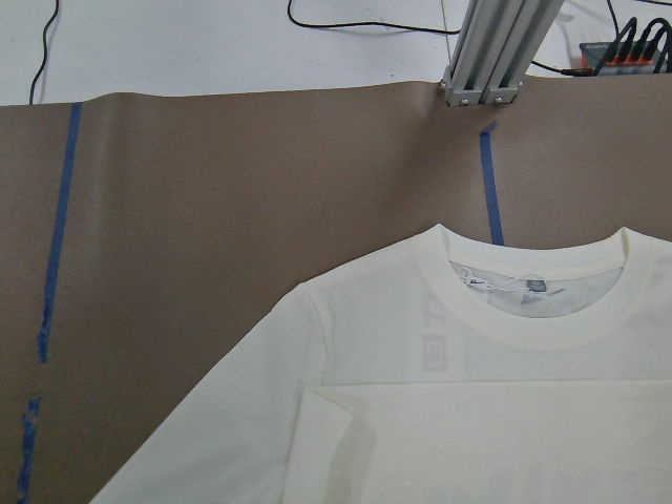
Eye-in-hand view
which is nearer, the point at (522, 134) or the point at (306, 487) The point at (306, 487) is the nearer one.
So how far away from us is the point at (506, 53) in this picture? 409 millimeters.
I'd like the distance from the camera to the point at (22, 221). 449 millimeters, roughly.
